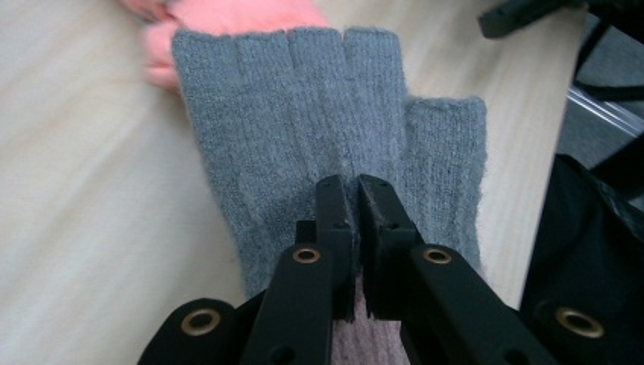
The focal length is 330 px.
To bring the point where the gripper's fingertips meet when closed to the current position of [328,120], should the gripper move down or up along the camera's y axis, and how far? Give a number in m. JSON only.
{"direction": "up", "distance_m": 0.027}

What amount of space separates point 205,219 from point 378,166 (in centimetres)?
9.3

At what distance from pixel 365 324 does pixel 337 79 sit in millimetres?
80

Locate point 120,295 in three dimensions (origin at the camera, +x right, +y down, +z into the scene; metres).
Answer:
(-0.088, 0.050, 0.143)

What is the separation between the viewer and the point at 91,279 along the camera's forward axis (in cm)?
14.3

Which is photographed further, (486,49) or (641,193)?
(641,193)

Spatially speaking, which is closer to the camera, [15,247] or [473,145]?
[473,145]

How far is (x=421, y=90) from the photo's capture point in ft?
0.71

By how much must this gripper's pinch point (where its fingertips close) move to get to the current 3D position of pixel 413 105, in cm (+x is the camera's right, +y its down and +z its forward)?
(2.4, -3.5, 0.8)

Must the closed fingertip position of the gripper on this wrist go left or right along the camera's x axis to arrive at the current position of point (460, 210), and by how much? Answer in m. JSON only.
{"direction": "right", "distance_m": 0.040}

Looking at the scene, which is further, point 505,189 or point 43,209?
point 505,189

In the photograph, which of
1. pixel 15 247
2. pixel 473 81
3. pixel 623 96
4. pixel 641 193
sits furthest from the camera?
pixel 623 96

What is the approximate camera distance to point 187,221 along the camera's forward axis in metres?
0.16

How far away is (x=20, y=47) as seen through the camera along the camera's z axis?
17.2cm

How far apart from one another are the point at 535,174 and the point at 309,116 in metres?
0.17

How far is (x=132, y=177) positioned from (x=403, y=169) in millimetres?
130

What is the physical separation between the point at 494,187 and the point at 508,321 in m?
0.17

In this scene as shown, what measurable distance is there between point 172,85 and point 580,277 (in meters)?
0.33

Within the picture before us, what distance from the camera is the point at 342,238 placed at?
0.249ft

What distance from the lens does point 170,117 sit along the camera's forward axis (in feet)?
0.57

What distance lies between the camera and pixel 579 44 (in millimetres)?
264

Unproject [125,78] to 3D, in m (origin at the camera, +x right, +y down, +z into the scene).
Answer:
(-0.106, -0.056, 0.178)

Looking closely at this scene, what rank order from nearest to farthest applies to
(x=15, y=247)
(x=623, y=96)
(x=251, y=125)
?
(x=251, y=125) → (x=15, y=247) → (x=623, y=96)

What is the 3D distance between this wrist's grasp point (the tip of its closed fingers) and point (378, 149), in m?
0.02

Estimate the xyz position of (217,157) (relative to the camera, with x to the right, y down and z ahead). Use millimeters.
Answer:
(-34, -8, 109)

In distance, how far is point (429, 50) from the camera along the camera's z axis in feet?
0.75

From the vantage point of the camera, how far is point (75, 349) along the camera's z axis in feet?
0.44
